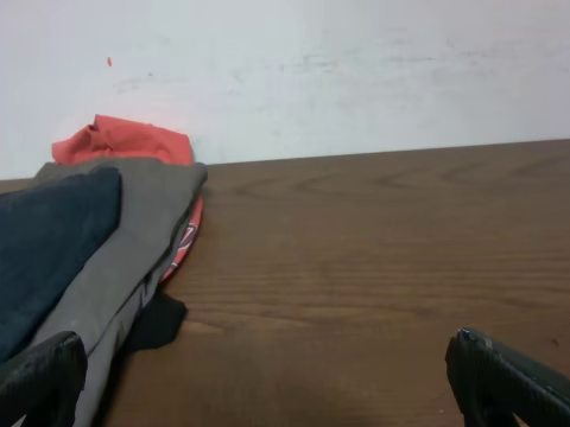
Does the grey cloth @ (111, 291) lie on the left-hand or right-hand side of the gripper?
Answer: left
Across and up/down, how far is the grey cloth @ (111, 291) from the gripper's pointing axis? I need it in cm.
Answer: 12.7 cm to the left, 12.1 cm down
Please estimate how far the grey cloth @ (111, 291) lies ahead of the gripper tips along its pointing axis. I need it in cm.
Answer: about 18.0 cm
